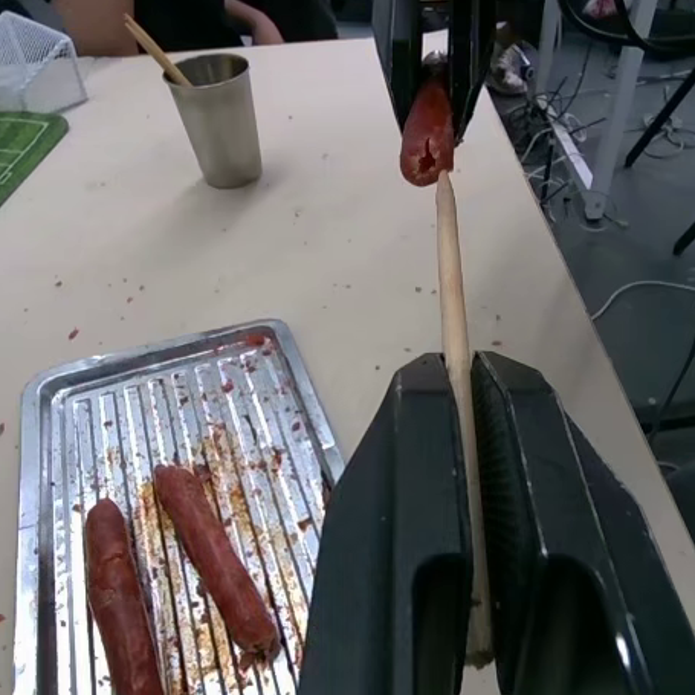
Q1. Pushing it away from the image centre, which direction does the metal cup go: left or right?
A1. left

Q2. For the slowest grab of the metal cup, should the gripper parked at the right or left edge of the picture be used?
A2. right

